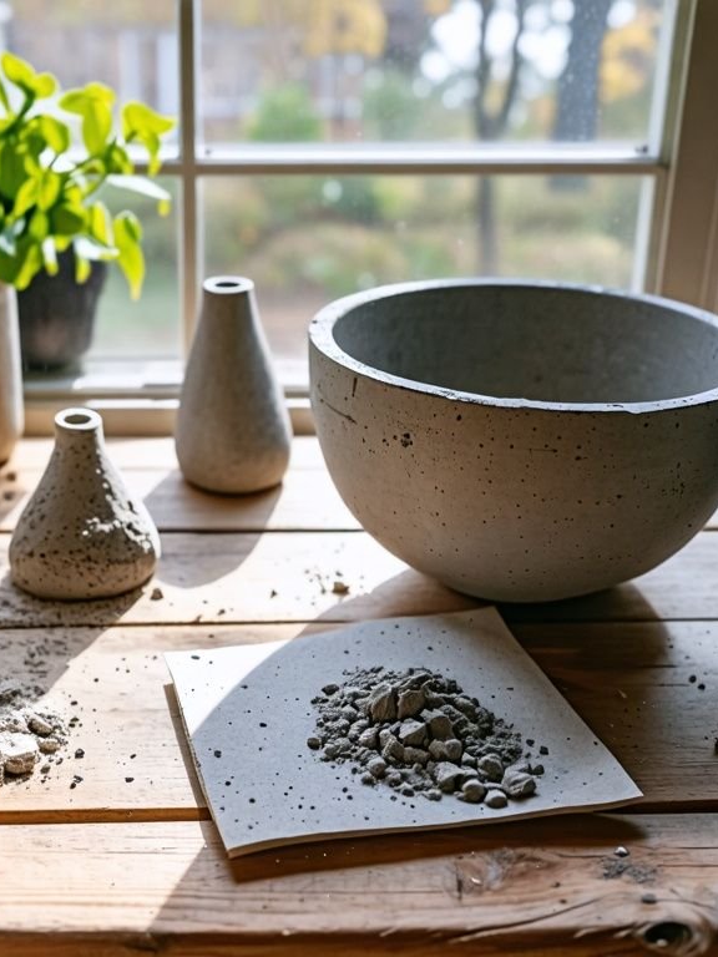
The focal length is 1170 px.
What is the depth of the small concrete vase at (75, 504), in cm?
84.5
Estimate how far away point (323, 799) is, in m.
0.701
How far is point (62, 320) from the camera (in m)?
1.168
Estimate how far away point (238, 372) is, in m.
0.997
